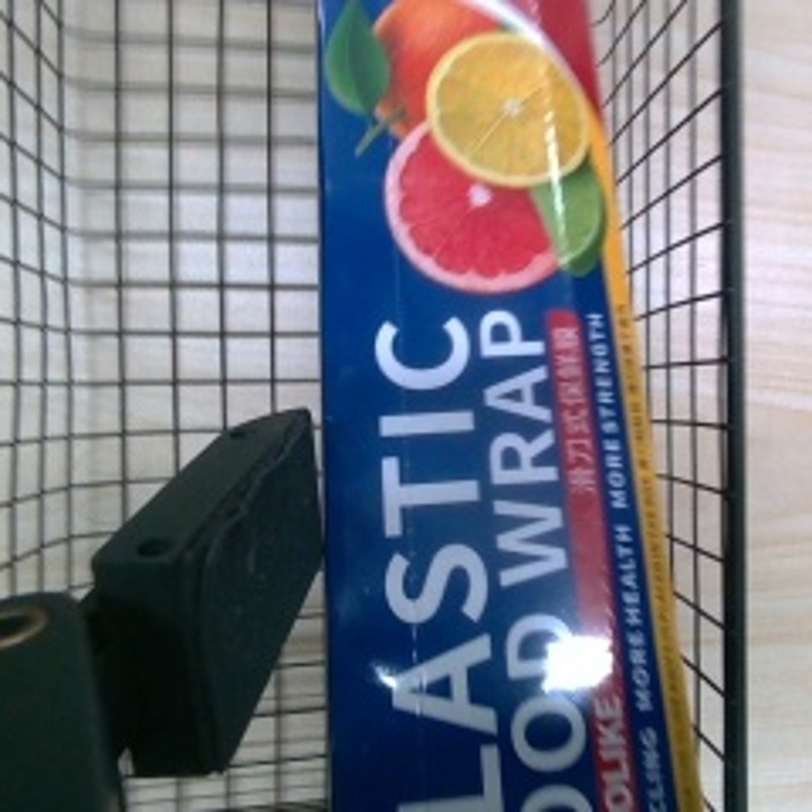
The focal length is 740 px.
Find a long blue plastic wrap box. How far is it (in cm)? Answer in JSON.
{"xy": [502, 421], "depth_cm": 10.8}
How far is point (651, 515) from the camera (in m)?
0.108
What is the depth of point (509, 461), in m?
0.106
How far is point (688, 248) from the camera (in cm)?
22.3
